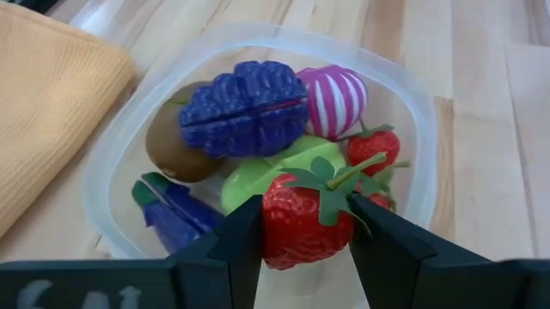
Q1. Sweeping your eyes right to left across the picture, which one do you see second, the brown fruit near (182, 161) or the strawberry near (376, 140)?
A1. the brown fruit

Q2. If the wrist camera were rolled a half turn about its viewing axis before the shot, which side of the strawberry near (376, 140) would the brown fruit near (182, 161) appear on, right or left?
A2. right

